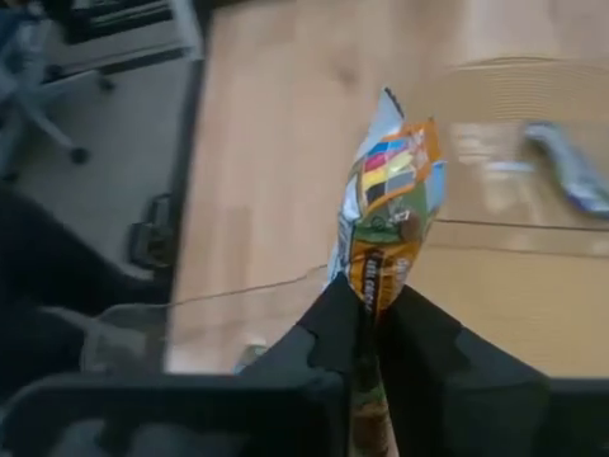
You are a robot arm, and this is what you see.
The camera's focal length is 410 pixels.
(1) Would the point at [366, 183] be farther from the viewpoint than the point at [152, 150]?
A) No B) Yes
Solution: A)
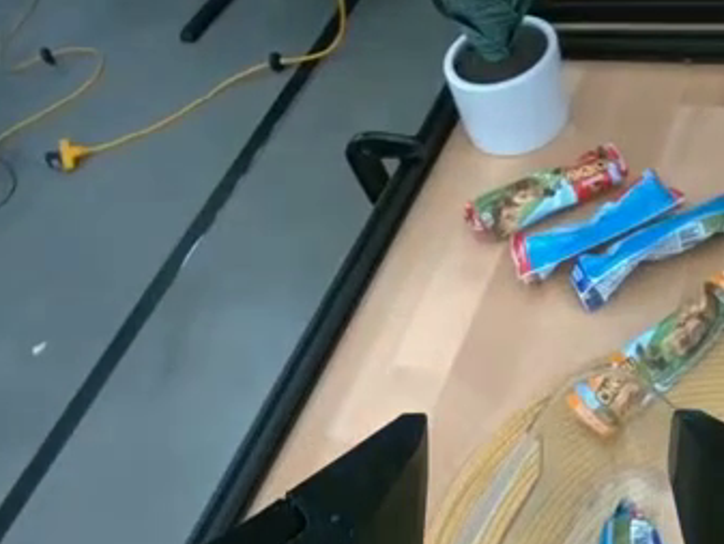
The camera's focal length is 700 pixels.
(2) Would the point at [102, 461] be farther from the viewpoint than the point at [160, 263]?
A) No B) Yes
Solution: A)
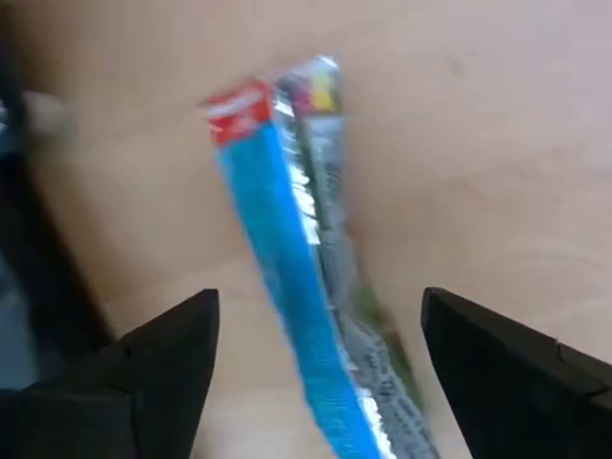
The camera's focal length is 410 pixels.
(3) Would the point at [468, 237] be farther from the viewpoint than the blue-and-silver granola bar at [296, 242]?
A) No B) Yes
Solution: B)
